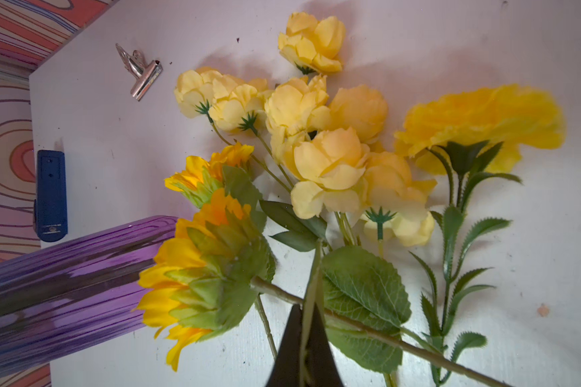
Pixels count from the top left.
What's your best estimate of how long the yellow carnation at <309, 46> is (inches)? It measures roughly 2.0 inches.
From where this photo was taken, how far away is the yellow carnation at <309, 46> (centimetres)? Approximately 16.5 centimetres.
